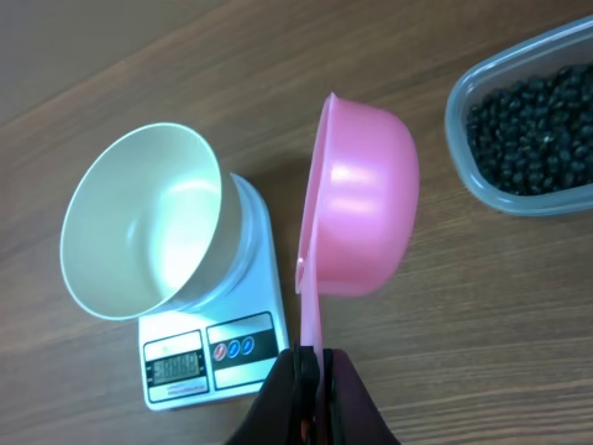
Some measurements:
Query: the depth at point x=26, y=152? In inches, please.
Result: 24.5 in.
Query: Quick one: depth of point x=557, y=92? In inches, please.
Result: 10.4 in.
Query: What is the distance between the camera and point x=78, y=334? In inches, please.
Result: 18.2 in.
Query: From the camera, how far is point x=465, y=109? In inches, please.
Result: 11.2 in.
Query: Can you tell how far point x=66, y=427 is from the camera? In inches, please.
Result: 16.9 in.
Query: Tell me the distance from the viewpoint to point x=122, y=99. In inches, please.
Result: 22.0 in.
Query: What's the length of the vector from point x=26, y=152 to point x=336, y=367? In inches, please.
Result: 27.5 in.
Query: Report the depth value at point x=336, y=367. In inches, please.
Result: 3.1 in.
